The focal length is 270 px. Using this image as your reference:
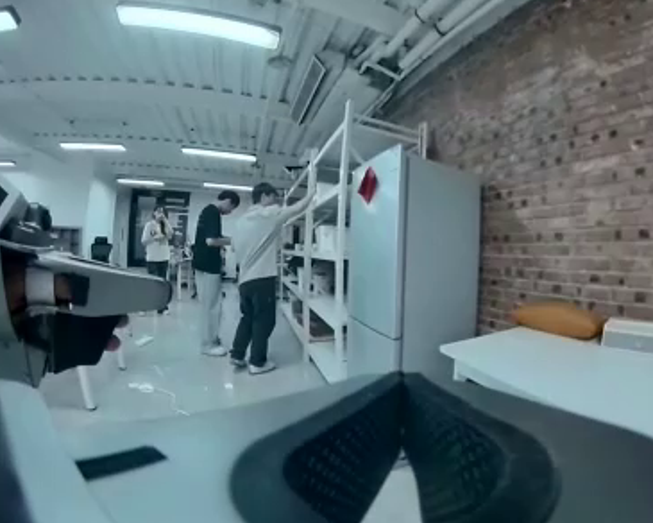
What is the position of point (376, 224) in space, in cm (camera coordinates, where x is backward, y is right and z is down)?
(-125.7, 23.2, -17.4)

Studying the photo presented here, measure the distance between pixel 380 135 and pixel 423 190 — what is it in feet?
2.611

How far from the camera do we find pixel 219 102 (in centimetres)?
316.6

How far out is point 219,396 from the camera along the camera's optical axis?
203.8cm

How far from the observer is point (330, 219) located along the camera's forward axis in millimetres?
2729

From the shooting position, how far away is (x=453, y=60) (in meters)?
1.514

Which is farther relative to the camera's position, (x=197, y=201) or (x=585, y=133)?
(x=197, y=201)

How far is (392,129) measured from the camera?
67.68 inches

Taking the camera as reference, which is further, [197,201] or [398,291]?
[197,201]

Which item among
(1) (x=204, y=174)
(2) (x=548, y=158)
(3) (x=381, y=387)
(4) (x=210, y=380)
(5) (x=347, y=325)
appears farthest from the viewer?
(1) (x=204, y=174)

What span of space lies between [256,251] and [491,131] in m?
1.964

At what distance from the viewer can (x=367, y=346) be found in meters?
1.350

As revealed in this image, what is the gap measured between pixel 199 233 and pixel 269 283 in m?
0.988

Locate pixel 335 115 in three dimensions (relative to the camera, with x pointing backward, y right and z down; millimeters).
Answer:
(-3000, 37, -1730)

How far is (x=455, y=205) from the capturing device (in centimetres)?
120.0

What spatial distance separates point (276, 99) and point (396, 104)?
1.703m

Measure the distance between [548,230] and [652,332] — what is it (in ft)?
2.060

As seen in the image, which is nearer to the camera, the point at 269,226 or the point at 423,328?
the point at 423,328

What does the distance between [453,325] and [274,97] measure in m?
3.336

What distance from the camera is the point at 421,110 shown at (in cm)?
191.1

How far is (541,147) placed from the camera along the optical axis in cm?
93.6

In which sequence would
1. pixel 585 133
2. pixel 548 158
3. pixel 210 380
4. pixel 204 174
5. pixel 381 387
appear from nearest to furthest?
pixel 381 387 → pixel 585 133 → pixel 548 158 → pixel 210 380 → pixel 204 174

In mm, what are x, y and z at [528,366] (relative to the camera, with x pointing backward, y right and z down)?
(-605, 555, 320)
